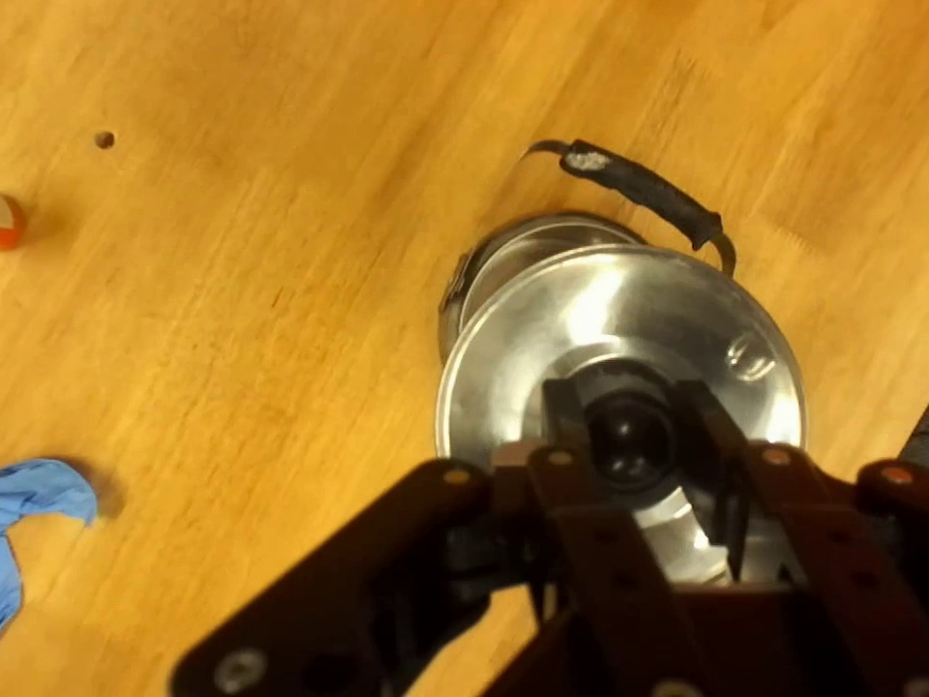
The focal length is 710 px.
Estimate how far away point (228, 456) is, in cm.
36.5
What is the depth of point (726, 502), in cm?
13.8
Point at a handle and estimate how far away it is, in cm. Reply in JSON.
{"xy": [692, 226], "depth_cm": 31.2}
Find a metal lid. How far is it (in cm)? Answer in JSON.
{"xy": [614, 301], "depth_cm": 18.1}
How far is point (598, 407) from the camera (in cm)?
17.2
